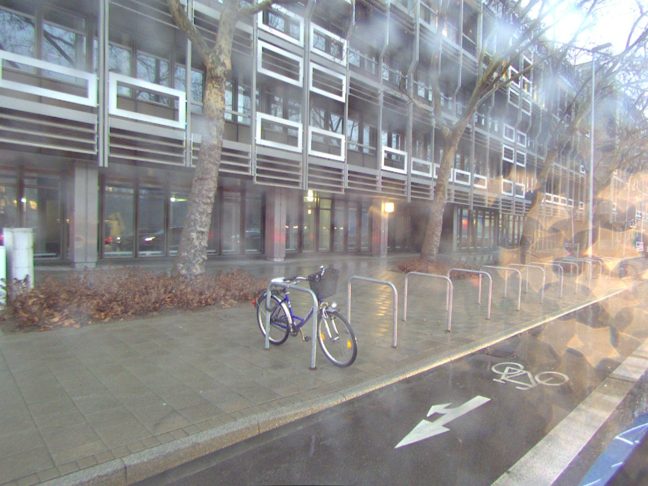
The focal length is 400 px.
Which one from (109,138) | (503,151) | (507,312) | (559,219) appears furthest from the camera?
(559,219)

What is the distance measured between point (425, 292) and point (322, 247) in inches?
519

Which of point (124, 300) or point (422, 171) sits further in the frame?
point (422, 171)

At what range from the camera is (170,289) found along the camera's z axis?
305 inches

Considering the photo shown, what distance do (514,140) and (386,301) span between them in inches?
1083

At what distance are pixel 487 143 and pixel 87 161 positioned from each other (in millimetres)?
24358

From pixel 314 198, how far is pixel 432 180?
679 cm

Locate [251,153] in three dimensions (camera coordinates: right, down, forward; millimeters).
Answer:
(-2585, -3046, 14123)

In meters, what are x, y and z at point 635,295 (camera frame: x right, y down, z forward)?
(11.83, 1.91, 15.87)

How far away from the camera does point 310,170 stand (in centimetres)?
1764

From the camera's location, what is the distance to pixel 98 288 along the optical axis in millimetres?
7051

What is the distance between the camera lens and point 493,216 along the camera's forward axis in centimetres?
3200

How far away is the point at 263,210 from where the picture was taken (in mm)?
19778

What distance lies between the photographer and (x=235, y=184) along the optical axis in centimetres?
1775

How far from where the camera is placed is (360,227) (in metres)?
25.2

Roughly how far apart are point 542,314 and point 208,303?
6.56 meters

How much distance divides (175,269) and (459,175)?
2317cm

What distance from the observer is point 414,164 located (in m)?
23.6

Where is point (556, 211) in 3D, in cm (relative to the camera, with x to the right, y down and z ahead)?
(2195, -293, 3912)

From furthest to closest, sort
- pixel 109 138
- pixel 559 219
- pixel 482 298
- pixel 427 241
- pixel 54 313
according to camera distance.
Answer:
pixel 559 219
pixel 427 241
pixel 109 138
pixel 482 298
pixel 54 313

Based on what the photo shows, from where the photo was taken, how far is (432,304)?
8575 mm

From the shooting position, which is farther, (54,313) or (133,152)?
(133,152)

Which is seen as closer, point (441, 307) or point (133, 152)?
point (441, 307)
